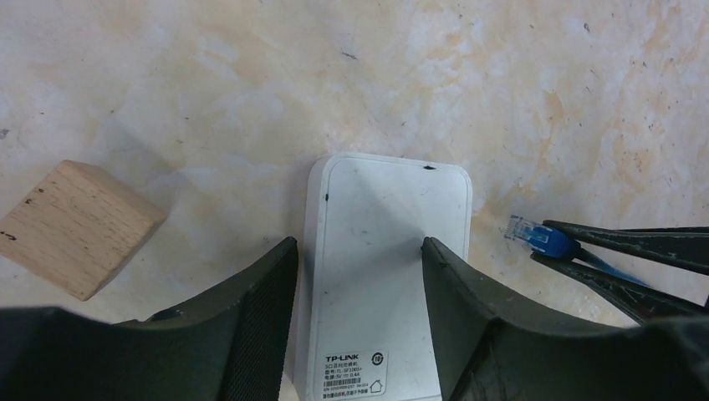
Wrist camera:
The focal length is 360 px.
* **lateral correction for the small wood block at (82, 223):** left
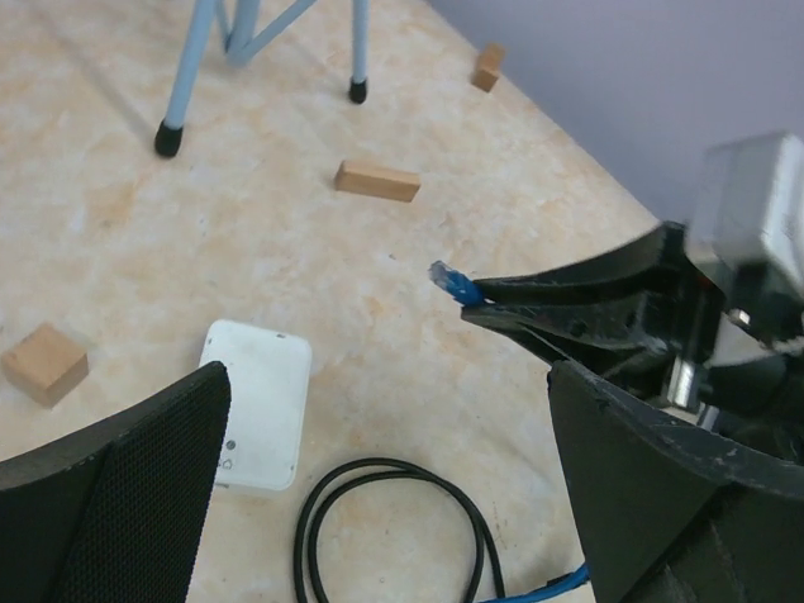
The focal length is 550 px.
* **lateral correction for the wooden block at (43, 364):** left
